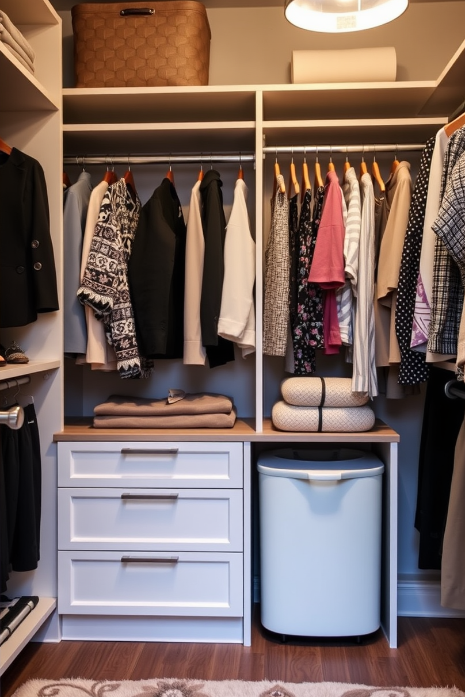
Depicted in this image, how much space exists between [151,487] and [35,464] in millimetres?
408

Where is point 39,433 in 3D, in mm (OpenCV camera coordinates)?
(-698, 308, 2333)

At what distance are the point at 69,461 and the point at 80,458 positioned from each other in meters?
0.04

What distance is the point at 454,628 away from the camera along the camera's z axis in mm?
2448

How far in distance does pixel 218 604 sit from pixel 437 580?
94 cm

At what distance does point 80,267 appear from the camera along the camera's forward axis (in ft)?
7.91

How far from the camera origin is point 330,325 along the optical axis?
94.1 inches

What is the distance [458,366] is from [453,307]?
23 centimetres

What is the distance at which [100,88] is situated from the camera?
2.40m

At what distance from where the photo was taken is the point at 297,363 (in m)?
2.46

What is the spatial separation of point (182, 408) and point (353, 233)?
0.89 m

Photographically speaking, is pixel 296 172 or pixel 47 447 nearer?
pixel 47 447

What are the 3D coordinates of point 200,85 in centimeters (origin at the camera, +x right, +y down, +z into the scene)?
(-12, -99, 244)

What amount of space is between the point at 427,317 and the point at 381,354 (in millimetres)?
456

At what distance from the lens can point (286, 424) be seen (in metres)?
2.34

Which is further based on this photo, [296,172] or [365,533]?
[296,172]

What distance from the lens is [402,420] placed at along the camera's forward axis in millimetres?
2779

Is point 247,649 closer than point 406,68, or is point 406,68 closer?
point 247,649

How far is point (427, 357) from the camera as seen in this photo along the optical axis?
73.7 inches

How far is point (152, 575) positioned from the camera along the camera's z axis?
7.53 ft

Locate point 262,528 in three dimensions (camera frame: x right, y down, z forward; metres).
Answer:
(0.11, 0.66, 2.34)
